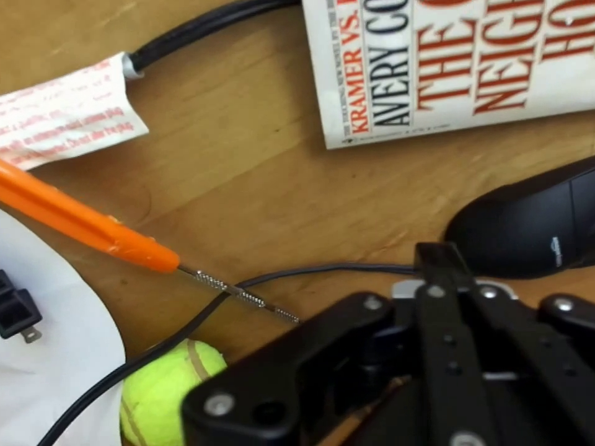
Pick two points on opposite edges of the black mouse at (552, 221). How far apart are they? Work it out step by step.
True span ≈ 5.1 cm
Opposite edges: (537, 175), (568, 268)
Span in the image = √((568 - 537)² + (268 - 175)²) = 98 px
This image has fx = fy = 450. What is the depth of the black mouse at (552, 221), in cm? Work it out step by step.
Depth = focal length · true span / span in the image = 450 · 5.1 / 98 = 23.4 cm
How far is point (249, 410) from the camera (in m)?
0.085
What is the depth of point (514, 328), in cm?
10.2
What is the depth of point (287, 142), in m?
0.212
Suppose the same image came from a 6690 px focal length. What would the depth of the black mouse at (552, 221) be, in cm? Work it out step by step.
Depth = focal length · true span / span in the image = 6690 · 5.1 / 98 = 348.2 cm
